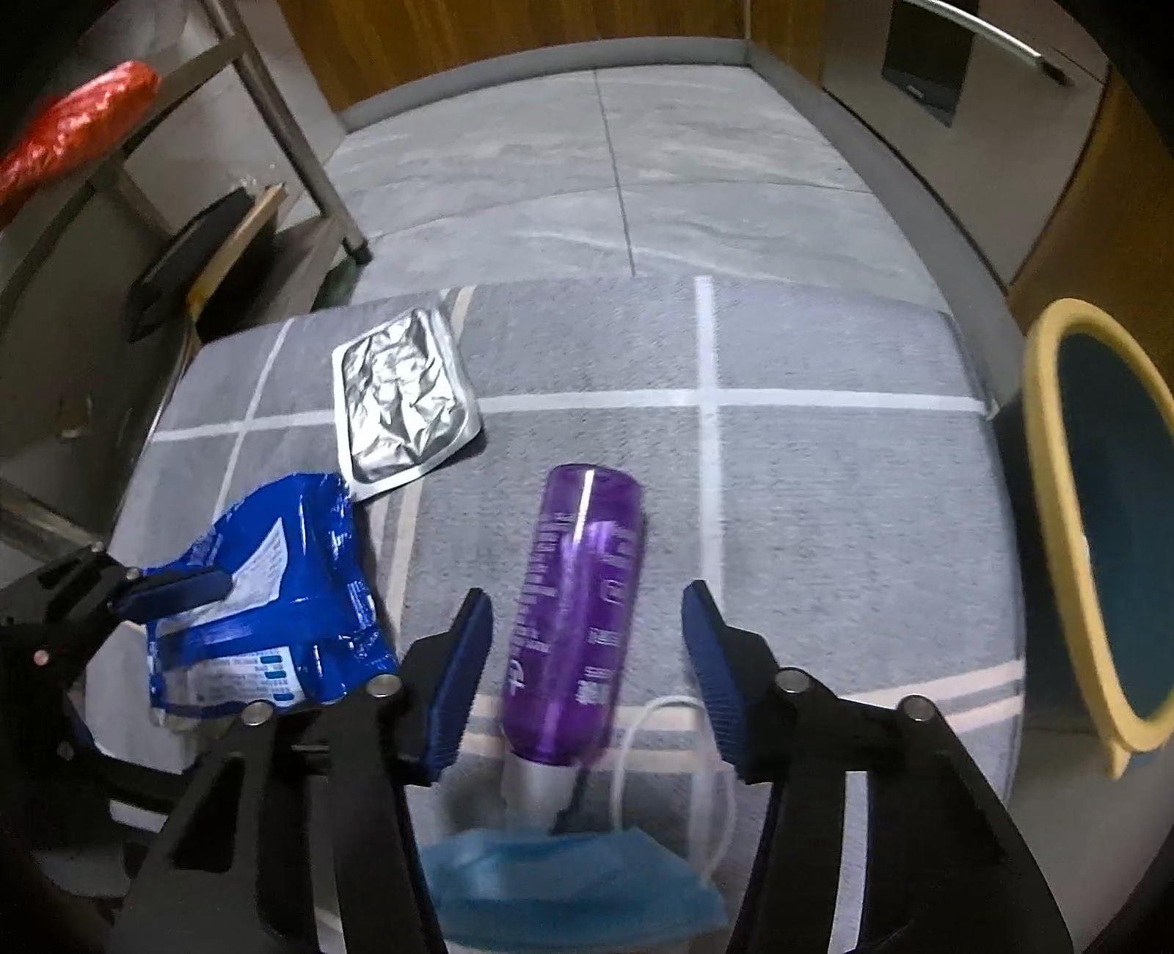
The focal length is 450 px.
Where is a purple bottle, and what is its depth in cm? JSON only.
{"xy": [569, 641], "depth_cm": 12.0}
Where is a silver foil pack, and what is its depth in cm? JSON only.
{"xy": [405, 405], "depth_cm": 18.4}
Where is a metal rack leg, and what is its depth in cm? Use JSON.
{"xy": [307, 157], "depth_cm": 40.9}
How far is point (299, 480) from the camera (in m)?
0.146
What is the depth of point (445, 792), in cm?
13.2
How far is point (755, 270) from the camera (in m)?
0.494
